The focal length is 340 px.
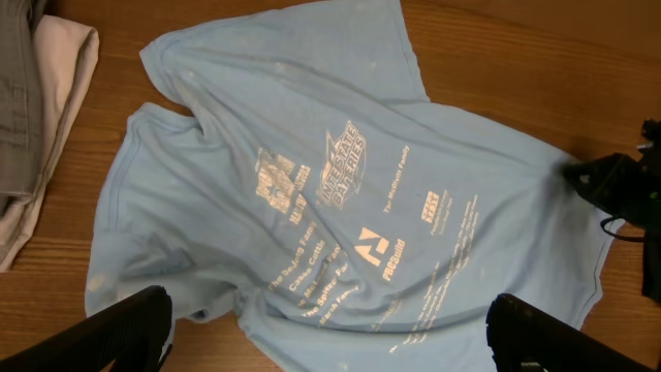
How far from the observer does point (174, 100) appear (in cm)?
39.0

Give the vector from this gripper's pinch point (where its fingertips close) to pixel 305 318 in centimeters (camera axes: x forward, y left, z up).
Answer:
(30.6, 3.1, -12.4)

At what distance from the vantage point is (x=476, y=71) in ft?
1.651

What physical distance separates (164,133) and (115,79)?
0.084m

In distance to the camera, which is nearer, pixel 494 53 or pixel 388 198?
pixel 388 198

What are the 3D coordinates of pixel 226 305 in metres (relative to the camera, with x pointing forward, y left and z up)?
(0.382, 0.120, -0.135)

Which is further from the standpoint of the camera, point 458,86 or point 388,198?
point 458,86

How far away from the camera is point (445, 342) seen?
44.5cm

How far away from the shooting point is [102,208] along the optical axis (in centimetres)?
36.0

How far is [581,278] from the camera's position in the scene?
1.677ft

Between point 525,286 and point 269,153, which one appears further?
point 525,286

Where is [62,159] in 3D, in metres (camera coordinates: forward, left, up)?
(0.358, 0.291, 0.030)

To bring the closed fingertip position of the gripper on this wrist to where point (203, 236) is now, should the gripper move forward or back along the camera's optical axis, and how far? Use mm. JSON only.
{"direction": "forward", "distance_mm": 287}

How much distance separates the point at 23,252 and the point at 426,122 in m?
0.493

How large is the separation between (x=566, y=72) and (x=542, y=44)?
6.2 cm

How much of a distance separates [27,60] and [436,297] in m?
0.514

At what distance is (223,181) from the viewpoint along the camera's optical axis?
1.291 feet

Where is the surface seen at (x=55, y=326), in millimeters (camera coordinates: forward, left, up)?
(342, 285, -143)

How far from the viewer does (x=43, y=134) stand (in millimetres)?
321

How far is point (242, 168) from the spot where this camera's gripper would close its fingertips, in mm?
328

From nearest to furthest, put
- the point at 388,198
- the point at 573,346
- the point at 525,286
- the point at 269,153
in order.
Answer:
the point at 573,346 → the point at 269,153 → the point at 388,198 → the point at 525,286

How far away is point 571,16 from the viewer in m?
0.507

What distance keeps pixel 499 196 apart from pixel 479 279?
4.86 inches

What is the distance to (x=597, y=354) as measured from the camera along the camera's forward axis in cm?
6.1

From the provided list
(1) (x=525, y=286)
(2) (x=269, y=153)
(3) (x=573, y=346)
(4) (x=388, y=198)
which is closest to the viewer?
(3) (x=573, y=346)

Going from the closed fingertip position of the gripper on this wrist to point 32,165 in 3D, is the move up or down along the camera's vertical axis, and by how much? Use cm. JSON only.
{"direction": "up", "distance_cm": 5.3}

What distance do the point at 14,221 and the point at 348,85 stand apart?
1.272 ft
